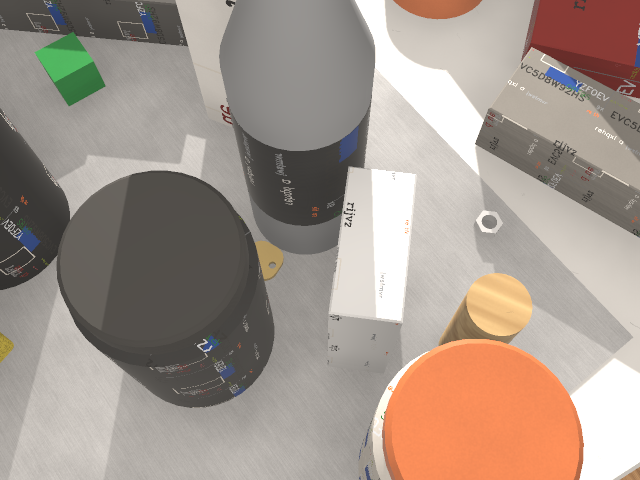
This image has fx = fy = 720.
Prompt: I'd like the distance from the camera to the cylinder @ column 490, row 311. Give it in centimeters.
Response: 29.6 centimeters

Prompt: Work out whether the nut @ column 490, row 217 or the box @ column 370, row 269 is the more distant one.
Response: the nut

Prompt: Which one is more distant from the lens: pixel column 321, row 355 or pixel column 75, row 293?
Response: pixel column 321, row 355

